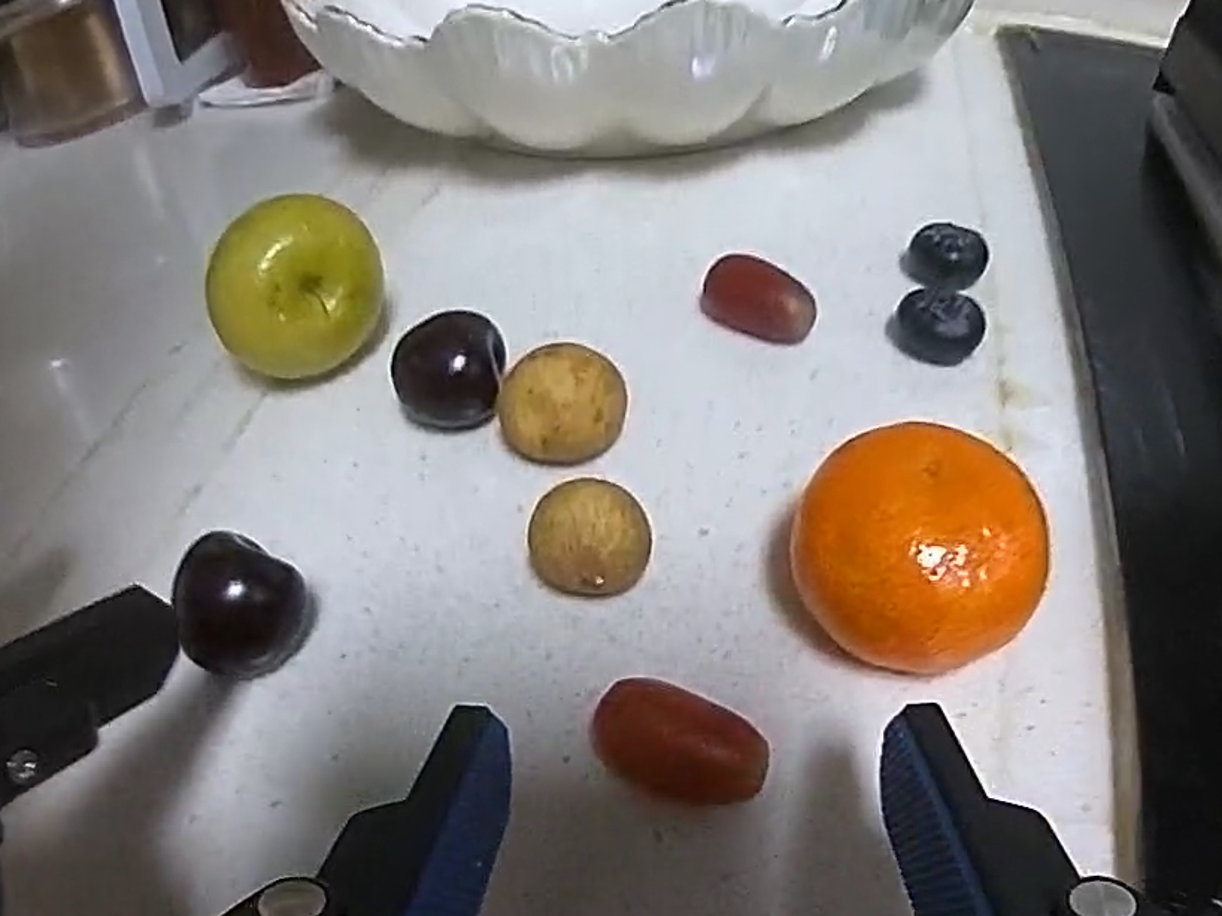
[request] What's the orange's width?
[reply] 4.3 cm
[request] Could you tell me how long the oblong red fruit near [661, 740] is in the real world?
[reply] 3.0 cm
